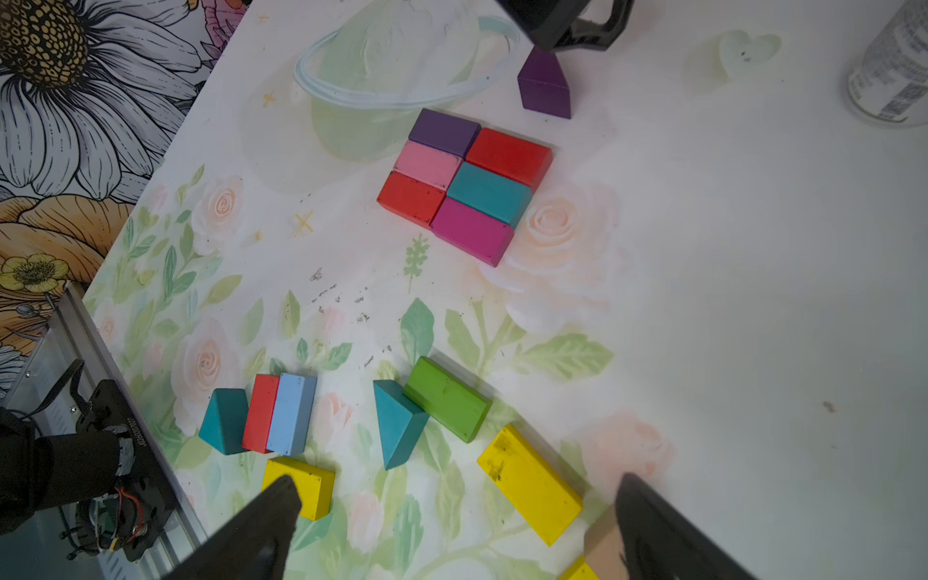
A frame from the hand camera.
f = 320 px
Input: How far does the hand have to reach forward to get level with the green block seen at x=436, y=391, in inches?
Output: 4.6 in.
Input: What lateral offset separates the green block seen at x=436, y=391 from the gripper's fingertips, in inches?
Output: Left by 0.6 in.
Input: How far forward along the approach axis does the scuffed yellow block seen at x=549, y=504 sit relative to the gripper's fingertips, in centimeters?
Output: 6.0 cm.
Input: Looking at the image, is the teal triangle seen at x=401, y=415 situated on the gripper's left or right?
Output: Left.
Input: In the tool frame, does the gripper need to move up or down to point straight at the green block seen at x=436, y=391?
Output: Down.
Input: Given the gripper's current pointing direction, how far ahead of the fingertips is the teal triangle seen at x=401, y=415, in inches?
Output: 4.0 in.
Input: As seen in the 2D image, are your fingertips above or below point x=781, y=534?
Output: Above.
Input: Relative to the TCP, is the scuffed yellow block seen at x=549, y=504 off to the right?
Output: Yes.
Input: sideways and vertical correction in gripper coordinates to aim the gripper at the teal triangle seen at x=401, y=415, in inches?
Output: Left by 1.5 in; down by 2.9 in.
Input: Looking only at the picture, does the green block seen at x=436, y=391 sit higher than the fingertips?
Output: Yes.
